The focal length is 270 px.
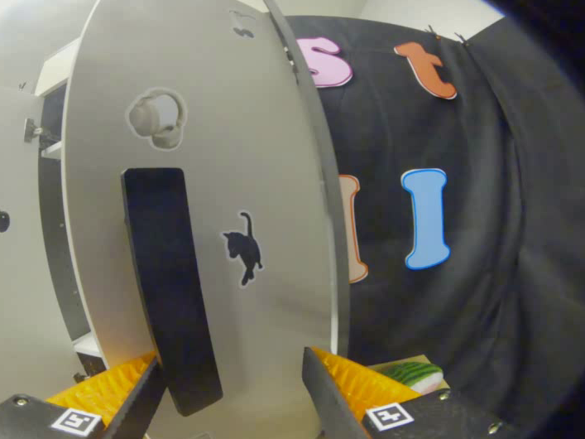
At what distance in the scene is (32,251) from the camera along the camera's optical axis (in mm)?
277

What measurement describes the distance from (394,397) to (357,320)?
2.073 ft

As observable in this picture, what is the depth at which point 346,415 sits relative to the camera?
0.07m

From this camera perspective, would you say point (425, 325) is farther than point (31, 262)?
Yes

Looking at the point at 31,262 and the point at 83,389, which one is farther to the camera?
the point at 31,262

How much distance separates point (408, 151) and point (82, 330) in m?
0.89

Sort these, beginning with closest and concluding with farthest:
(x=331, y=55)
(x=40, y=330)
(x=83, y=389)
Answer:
(x=83, y=389) → (x=40, y=330) → (x=331, y=55)

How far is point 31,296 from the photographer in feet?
0.82

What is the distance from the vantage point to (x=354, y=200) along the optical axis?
629mm

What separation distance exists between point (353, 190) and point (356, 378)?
560 millimetres

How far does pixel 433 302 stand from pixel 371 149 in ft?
1.62

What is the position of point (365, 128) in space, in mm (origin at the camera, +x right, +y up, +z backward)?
(192, 255, -611)

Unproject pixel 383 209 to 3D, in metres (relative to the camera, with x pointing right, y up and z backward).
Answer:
(0.228, 0.030, -0.630)

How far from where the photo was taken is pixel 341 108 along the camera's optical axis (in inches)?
23.82

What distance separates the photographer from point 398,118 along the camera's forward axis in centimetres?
60.8

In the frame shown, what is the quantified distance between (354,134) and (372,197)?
178 mm

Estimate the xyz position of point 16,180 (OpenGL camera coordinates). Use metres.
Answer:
(-0.445, 0.095, -0.252)

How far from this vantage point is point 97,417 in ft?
0.15

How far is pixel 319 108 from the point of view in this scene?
0.28 metres

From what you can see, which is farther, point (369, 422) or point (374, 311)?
point (374, 311)

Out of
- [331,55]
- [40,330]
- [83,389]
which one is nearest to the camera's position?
[83,389]

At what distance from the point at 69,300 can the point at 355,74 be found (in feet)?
2.94

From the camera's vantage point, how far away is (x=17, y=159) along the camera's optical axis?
25.1cm
